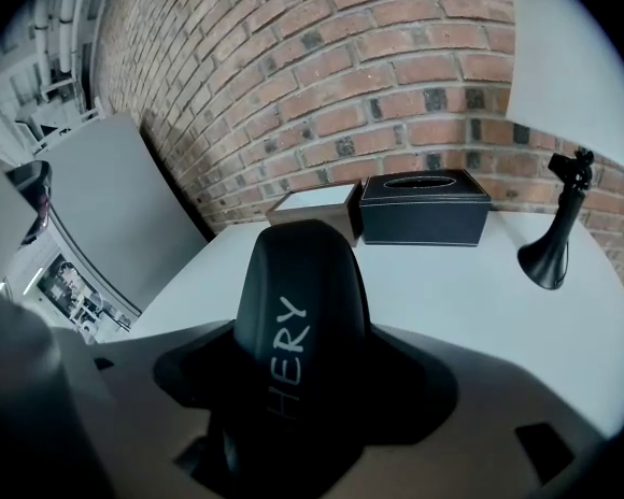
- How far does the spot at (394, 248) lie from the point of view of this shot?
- around 28.3 cm
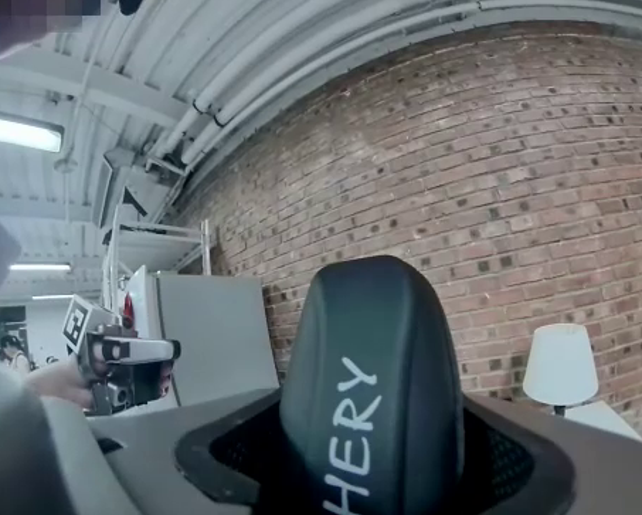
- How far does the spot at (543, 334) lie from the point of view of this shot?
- around 35.3 cm
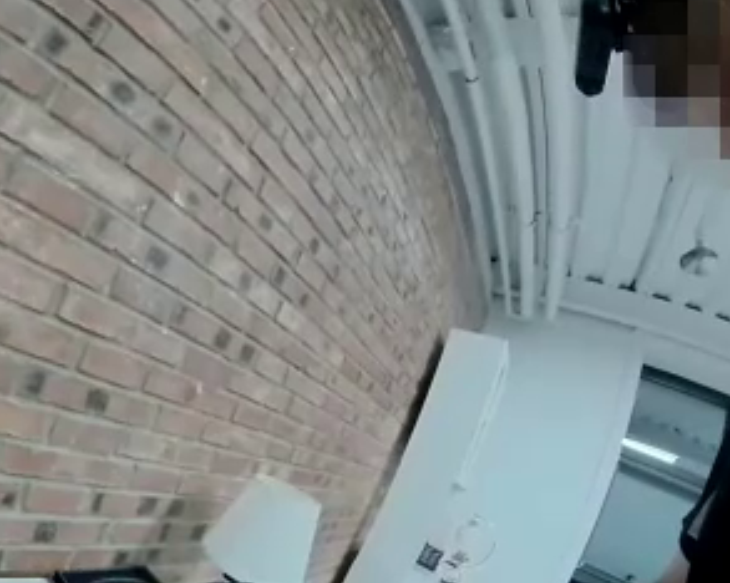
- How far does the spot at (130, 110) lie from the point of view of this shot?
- around 46.6 cm
